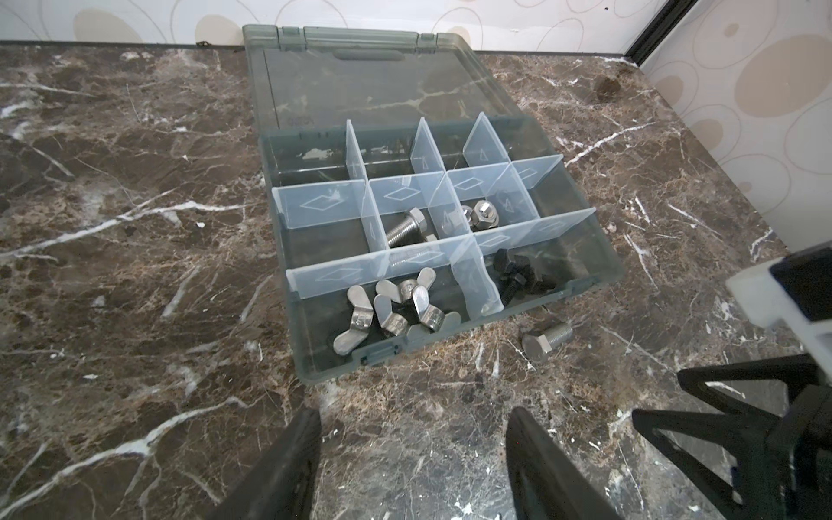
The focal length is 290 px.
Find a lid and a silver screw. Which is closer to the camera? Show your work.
Lid: pixel (327, 76), depth: about 36.0 cm
Silver screw: pixel (414, 222), depth: about 27.7 cm
Depths: 27.7 < 36.0
Answer: silver screw
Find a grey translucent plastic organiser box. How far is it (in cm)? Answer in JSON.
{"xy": [423, 176], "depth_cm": 25.7}
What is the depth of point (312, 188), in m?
0.228
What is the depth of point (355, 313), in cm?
23.3
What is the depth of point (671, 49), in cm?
57.5
